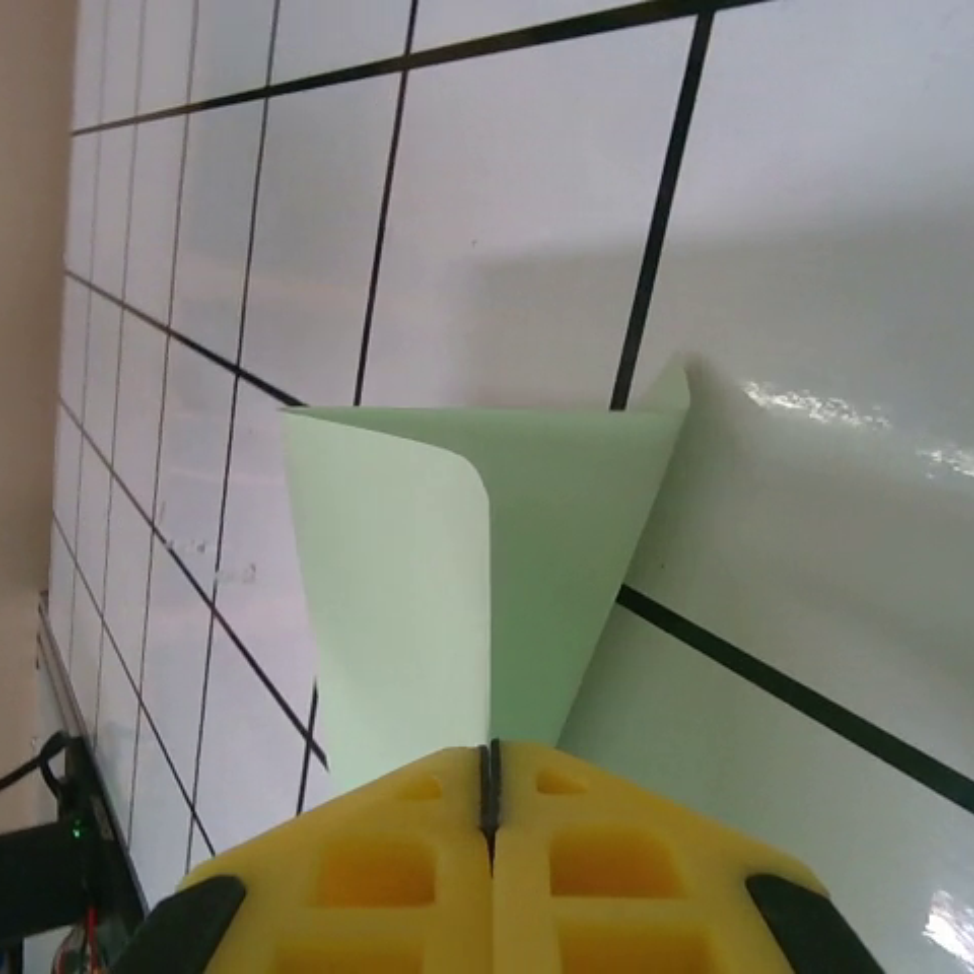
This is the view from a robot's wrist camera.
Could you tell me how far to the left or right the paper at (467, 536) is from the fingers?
Estimate: 0.003 metres left.
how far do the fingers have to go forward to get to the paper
0.029 metres forward.
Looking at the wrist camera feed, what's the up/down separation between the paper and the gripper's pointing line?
Looks like 0.018 metres up.
